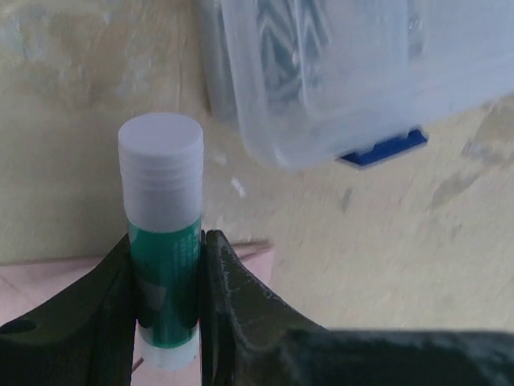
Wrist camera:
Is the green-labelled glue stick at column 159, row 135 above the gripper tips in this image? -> yes
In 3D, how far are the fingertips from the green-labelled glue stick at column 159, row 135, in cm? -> 5.9
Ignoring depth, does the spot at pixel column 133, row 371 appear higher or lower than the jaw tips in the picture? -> lower
